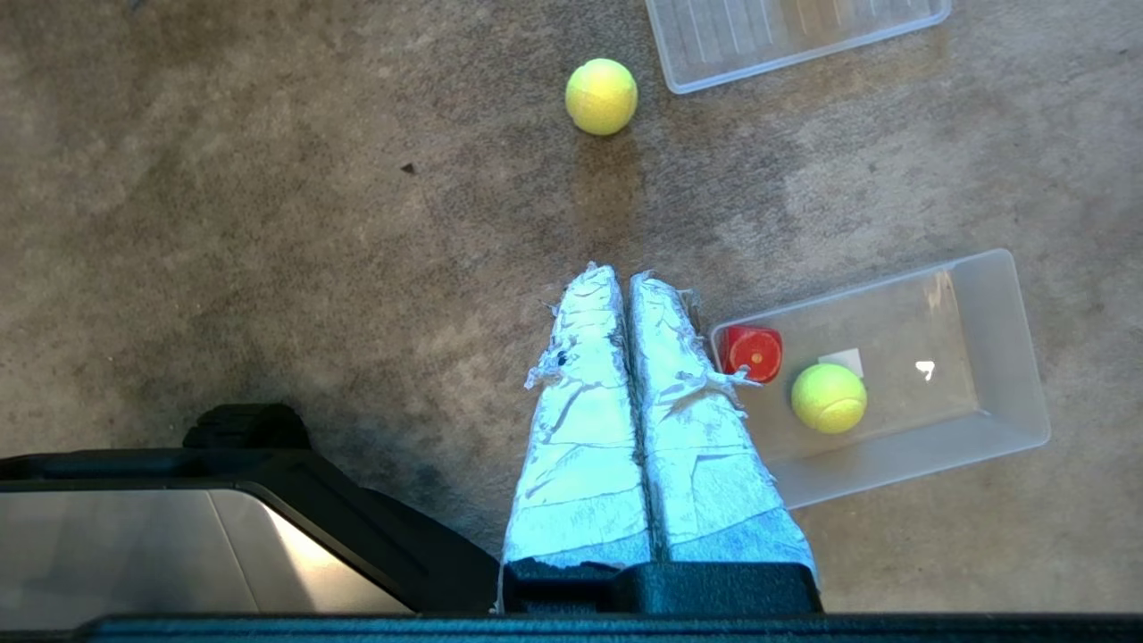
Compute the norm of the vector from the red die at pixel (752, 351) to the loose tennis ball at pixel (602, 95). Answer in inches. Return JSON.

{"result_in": 10.3}

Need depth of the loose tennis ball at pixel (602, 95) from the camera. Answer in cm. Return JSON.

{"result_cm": 50.2}

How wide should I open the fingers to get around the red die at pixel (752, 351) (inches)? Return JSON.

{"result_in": 2.3}

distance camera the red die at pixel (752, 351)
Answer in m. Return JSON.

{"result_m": 0.519}

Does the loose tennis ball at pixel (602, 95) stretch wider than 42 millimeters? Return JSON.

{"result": true}

